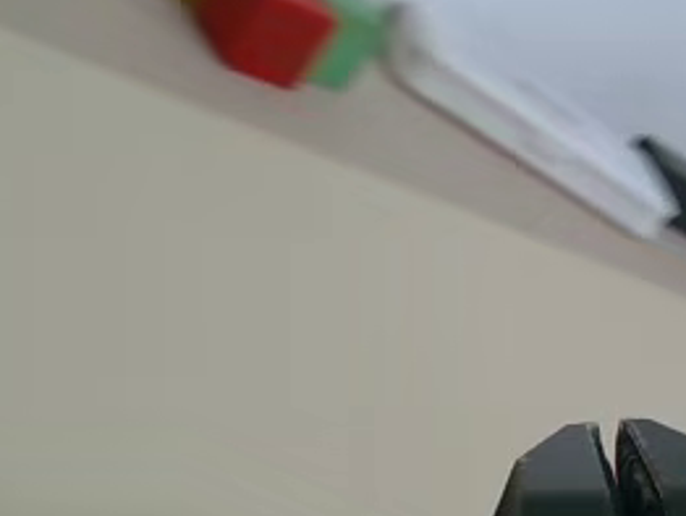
The extra depth of pixel 325,116 over pixel 166,100 is 8.5 centimeters.
In camera coordinates, pixel 548,451 has a depth of 8.8 centimeters.
Pixel 587,161 sits 61.3 centimeters from the camera.
